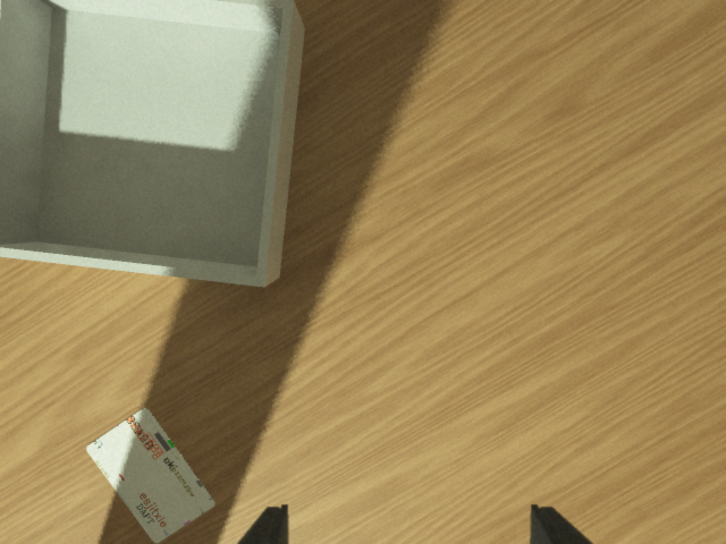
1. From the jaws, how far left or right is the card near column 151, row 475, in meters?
left: 0.164m
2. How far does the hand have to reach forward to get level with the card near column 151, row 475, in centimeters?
around 28.6cm
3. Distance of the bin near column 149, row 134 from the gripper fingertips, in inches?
around 13.8in
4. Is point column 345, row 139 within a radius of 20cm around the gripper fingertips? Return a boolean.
false
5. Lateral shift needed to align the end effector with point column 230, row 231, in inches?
left: 4.1in
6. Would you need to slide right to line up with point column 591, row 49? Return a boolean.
true
